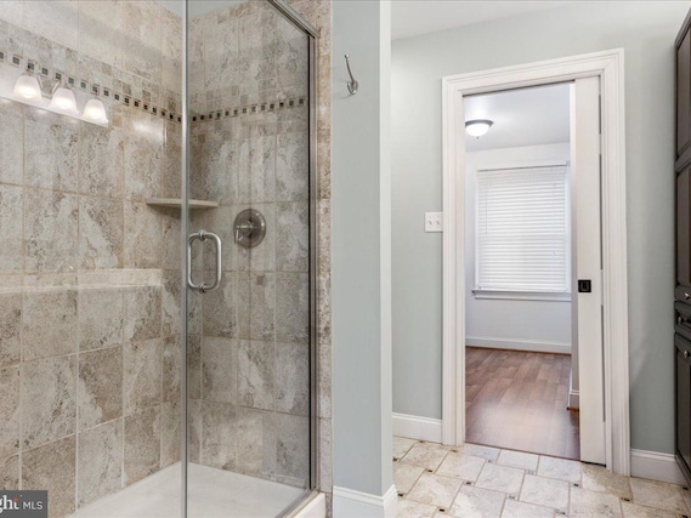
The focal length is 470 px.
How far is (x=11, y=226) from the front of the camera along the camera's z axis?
1.65 metres

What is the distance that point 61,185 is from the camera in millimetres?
1804

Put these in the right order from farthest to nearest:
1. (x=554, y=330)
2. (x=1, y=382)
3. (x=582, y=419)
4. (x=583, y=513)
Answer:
(x=554, y=330), (x=582, y=419), (x=583, y=513), (x=1, y=382)

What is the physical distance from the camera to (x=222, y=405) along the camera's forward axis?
162 centimetres

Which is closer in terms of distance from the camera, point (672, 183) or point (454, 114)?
point (672, 183)

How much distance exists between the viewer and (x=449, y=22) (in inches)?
107

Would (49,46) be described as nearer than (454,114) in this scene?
Yes

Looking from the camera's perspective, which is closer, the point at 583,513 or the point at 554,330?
the point at 583,513

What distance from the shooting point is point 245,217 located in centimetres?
167

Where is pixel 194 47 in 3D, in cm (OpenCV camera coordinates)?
(-48, -67, 148)

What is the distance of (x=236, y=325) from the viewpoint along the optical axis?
5.41 feet

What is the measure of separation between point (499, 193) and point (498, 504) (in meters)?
4.35

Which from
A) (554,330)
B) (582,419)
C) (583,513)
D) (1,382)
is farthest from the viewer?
(554,330)

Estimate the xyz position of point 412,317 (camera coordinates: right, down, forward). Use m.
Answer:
(0.40, 0.35, 2.79)

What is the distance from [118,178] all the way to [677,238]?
258 centimetres

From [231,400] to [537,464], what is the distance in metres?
1.72

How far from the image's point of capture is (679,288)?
211 cm

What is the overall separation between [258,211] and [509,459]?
1909 mm

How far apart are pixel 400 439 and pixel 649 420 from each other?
4.28 feet

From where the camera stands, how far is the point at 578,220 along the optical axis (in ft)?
8.05

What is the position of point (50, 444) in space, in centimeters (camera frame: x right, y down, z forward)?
(-112, 71, 179)

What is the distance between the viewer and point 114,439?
6.71ft

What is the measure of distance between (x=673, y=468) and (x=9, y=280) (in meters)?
2.96
